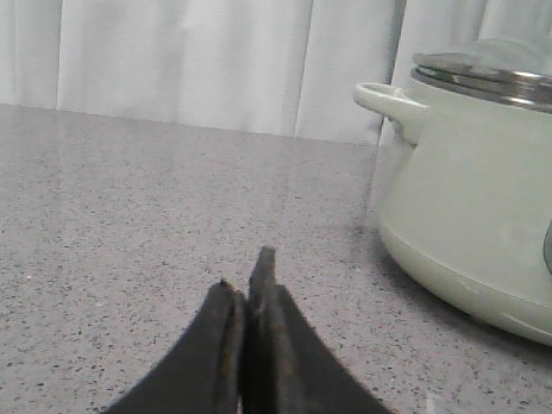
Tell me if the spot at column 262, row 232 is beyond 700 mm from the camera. no
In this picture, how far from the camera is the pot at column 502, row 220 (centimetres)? 31 cm
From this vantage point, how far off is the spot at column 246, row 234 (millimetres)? 441 mm
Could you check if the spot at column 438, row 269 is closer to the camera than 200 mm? no
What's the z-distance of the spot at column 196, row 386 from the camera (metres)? 0.08 m
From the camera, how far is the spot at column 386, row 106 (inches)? 14 in
